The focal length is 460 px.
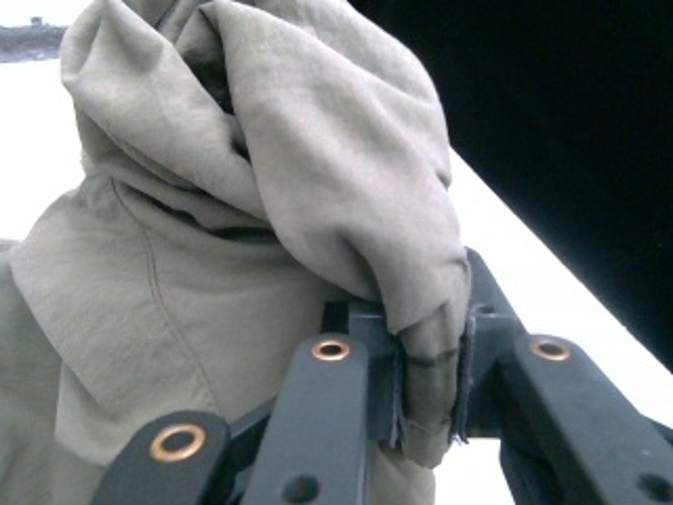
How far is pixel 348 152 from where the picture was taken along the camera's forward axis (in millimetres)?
86

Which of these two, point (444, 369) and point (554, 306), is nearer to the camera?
point (444, 369)

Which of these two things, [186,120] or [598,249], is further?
[598,249]

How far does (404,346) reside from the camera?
0.271ft

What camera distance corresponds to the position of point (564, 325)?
35.1 cm

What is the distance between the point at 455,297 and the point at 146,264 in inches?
3.45

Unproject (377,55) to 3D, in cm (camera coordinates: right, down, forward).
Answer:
(0.9, -4.5, 10.4)

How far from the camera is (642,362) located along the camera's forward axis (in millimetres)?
361

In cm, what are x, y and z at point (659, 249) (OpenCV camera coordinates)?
(71.4, -0.7, 96.1)

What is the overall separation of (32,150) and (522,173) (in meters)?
1.094

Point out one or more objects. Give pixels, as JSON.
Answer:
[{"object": "garment", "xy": [234, 211]}]

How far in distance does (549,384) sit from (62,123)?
0.328 metres

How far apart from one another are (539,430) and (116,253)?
0.118 m

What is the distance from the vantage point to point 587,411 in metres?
0.059

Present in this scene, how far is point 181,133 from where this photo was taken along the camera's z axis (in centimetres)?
9.4

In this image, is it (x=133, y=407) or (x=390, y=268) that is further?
(x=133, y=407)

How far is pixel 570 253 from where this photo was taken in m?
1.124

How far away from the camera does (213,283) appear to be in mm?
121
